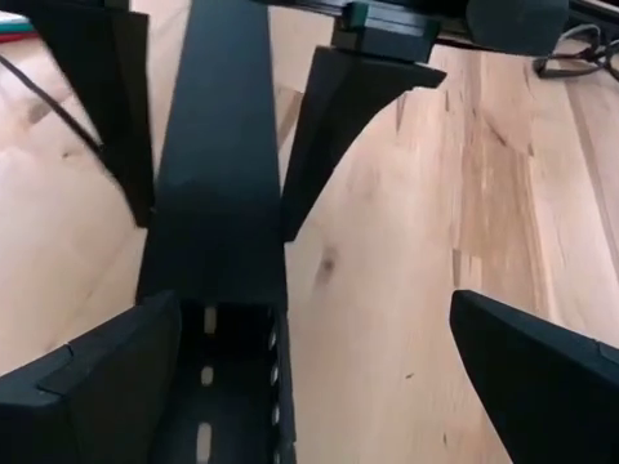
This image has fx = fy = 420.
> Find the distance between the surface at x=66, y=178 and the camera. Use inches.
8 inches
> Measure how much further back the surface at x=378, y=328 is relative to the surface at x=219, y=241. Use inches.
2 inches
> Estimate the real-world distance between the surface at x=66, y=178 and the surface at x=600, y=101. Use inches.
18 inches
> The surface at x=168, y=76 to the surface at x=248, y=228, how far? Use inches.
7 inches
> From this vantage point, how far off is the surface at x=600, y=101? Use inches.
17 inches
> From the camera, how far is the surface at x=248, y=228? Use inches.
6 inches
